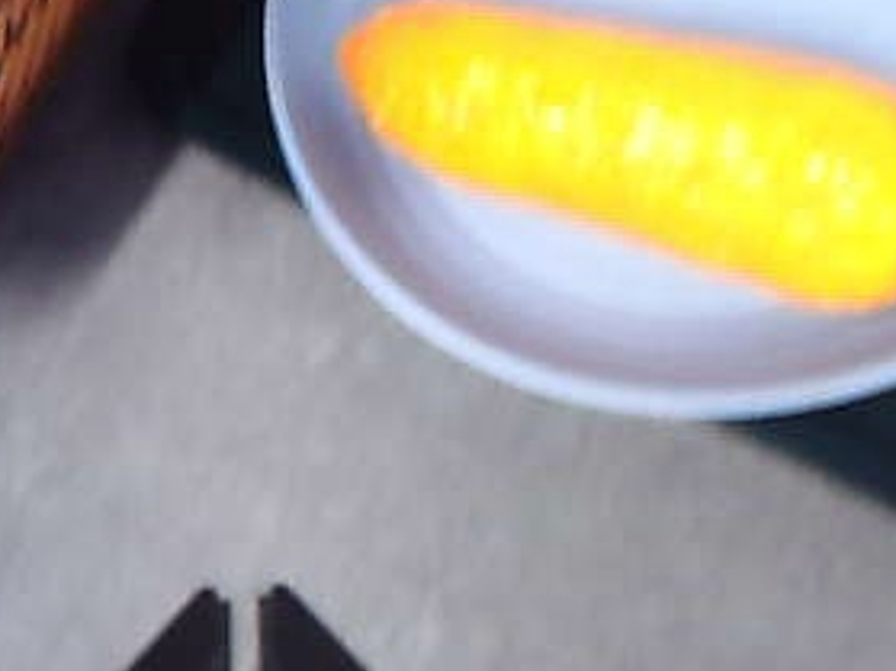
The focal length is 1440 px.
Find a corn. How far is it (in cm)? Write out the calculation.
Location: (801, 174)
Edge pixels: (622, 231), (690, 41)
Apparent size = sqrt((690 - 622)^2 + (231 - 41)^2) = 202 px
Physical size ≈ 4.2 cm
Depth = focal length * physical size / apparent size = 1440 * 4.2 / 202 = 29.9 cm
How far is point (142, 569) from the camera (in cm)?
35.3
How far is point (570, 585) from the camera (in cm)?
32.1
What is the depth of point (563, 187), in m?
0.311
